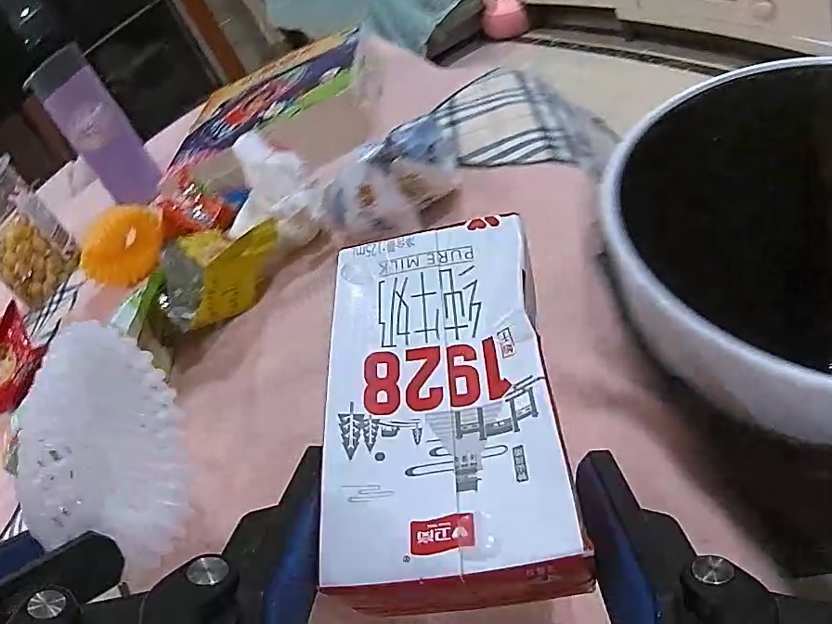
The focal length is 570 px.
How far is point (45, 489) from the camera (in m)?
0.13
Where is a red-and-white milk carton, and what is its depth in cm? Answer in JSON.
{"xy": [449, 499], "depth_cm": 9.5}
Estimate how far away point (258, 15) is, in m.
2.22
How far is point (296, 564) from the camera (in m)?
0.08
